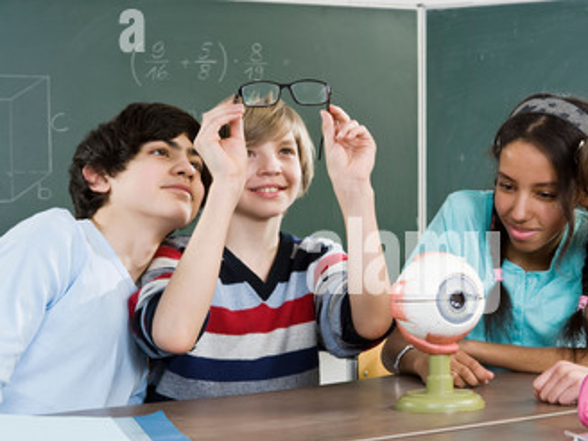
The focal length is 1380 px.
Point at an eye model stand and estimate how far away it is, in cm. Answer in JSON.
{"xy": [438, 325], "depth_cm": 164.2}
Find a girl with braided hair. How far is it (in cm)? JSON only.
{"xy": [529, 255], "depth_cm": 204.3}
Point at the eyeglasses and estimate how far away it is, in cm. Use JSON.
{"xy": [296, 92], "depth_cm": 184.1}
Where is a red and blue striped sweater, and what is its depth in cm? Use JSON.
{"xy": [255, 321], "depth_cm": 192.9}
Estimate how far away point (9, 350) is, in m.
1.701
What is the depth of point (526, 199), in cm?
193.1
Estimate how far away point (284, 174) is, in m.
1.997
